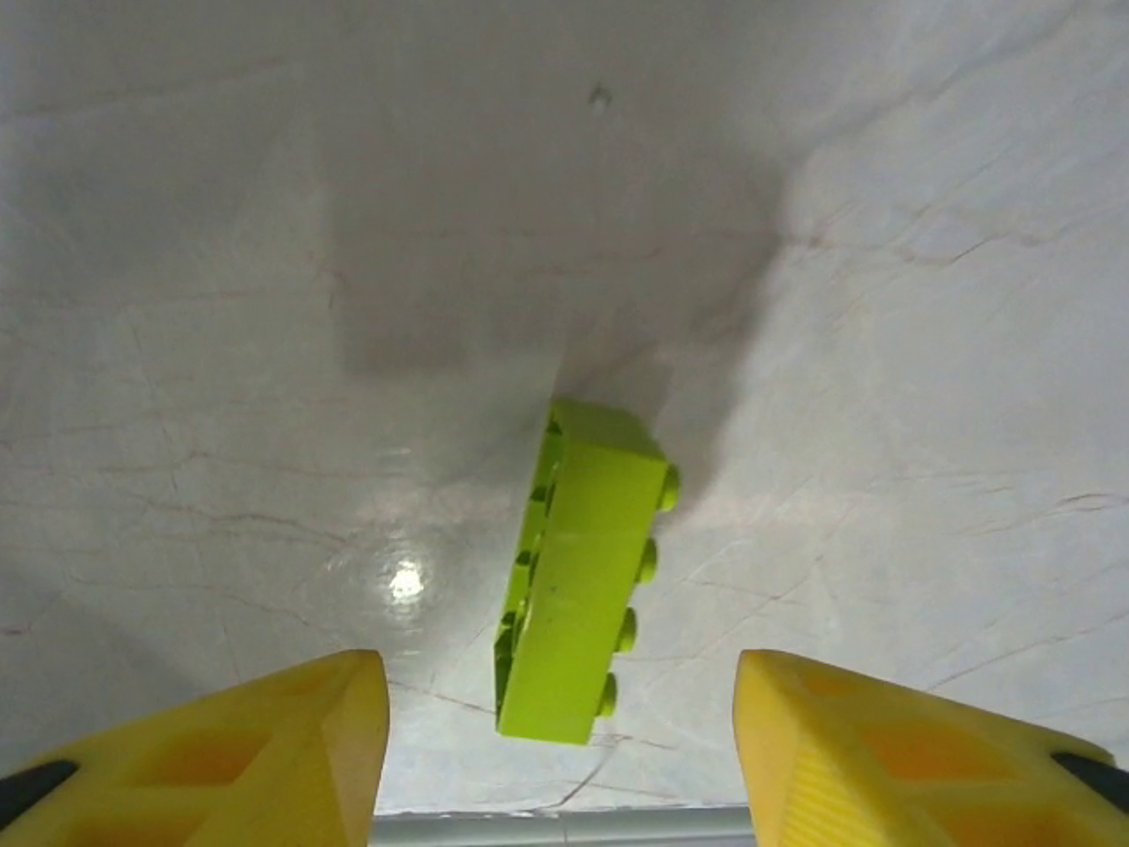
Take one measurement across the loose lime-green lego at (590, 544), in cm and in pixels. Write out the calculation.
Real span ~ 6.9 cm
Edges: (543, 742), (623, 411)
Span in pixels = sqrt((623 - 543)**2 + (742 - 411)**2) = 341 px
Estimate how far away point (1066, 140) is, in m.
0.15
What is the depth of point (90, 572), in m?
0.15
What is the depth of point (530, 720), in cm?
13.7
